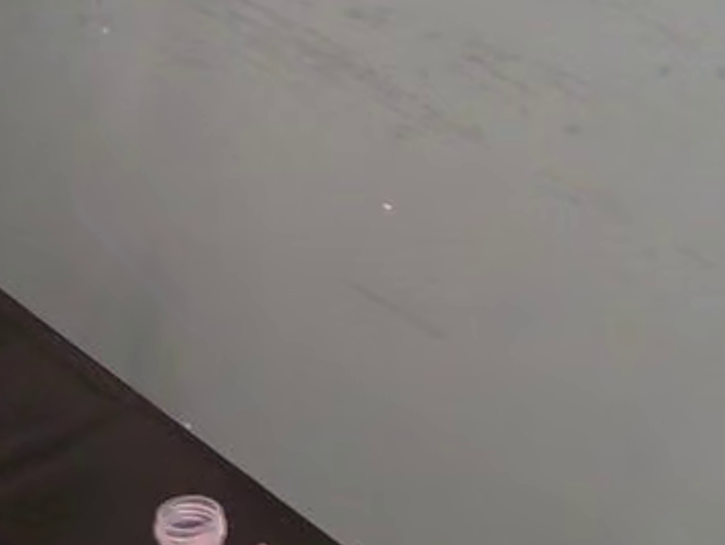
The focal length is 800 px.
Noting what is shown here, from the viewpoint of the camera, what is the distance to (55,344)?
470 mm

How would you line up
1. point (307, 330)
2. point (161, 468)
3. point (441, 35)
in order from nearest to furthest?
1. point (161, 468)
2. point (441, 35)
3. point (307, 330)

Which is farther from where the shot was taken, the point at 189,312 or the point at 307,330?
the point at 189,312

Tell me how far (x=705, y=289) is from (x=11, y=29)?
796mm

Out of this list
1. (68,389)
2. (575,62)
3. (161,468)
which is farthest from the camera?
(575,62)

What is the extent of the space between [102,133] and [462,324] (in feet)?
1.511

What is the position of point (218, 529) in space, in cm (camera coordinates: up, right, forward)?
(-6.8, -3.8, 20.7)

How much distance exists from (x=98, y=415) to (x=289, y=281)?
1.301ft

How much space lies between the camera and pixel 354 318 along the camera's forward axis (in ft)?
2.579

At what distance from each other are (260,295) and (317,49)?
25.3cm

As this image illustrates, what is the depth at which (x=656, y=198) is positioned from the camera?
0.637m

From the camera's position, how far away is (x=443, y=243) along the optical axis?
72.9 centimetres

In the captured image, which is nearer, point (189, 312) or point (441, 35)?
point (441, 35)

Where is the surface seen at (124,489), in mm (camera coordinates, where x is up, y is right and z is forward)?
(-107, -118, 386)

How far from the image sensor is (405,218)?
2.435 feet

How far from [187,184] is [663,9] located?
1.585ft

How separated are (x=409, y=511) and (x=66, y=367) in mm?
448

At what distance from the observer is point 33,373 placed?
0.439 m

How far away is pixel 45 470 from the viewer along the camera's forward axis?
377 millimetres

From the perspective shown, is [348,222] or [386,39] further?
[348,222]

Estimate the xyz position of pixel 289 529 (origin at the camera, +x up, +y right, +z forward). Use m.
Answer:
(-0.133, -0.038, 0.405)

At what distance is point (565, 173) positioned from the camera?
0.668 m

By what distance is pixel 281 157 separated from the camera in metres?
0.793
